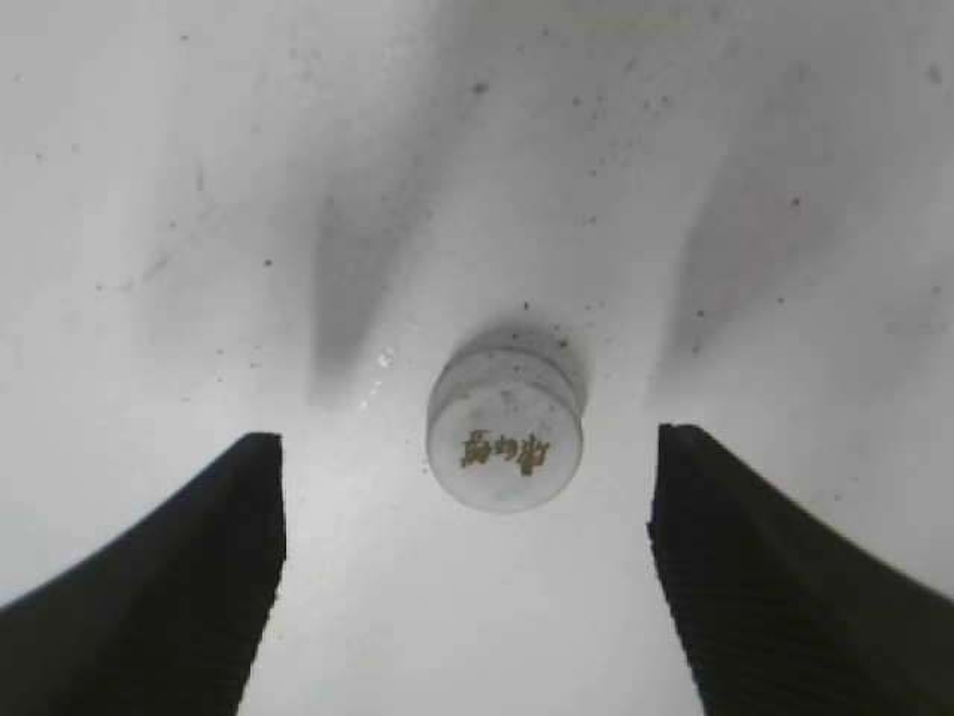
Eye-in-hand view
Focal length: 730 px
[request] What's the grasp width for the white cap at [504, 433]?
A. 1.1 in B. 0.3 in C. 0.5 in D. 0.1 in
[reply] A
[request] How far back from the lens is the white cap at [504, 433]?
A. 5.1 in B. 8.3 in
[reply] A
